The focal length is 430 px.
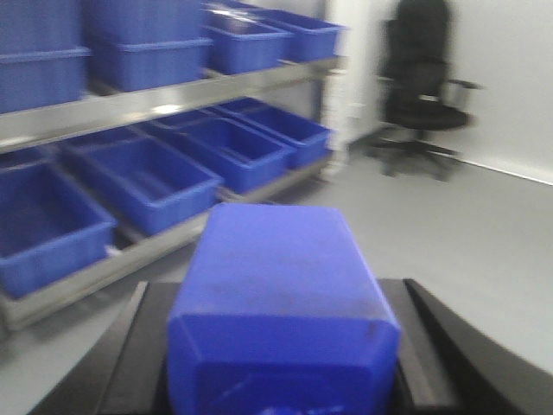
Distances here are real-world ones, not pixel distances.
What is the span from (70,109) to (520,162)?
105.40 inches

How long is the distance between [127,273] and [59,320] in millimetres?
271

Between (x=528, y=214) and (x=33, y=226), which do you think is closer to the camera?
(x=33, y=226)

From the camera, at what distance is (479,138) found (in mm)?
2915

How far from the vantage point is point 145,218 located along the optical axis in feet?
4.850

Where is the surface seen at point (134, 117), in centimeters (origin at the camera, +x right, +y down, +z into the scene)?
(-45.4, -24.3, 138.0)

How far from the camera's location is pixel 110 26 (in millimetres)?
1339

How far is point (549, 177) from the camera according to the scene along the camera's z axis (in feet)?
8.797

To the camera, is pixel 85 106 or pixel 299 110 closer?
pixel 85 106

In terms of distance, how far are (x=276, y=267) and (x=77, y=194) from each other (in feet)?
5.363

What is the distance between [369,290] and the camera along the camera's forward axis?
0.271 ft

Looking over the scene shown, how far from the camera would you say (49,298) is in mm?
1352

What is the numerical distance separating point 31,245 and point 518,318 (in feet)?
5.604

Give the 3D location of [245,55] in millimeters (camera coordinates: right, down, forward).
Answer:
(-119, -550, 1719)

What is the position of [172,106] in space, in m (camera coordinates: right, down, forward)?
(-0.363, -0.302, 1.506)

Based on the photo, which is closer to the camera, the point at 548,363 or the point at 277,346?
the point at 277,346

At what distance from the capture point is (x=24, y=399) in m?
1.169

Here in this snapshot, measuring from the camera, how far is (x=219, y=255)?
0.095 meters

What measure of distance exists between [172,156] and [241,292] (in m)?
1.906

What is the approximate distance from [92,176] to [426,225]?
1.532 metres

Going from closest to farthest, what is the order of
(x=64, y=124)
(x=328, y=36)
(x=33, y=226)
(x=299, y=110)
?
(x=64, y=124), (x=33, y=226), (x=328, y=36), (x=299, y=110)

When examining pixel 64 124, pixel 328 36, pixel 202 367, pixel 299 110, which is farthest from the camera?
pixel 299 110

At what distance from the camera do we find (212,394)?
2.76 inches
